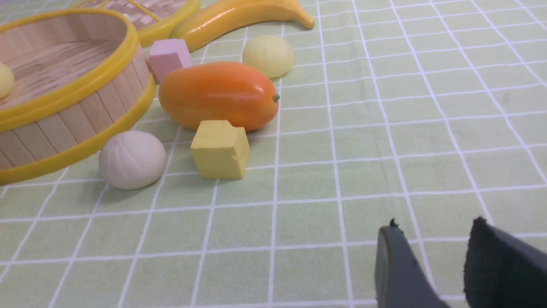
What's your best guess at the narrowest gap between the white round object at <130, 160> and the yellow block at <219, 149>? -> ~32 mm
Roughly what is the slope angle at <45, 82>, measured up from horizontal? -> ~2 deg
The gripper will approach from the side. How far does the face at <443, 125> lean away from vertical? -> ~90 deg
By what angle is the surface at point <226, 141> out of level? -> ~1 deg
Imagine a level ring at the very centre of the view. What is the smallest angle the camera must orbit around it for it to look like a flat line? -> ~42 deg
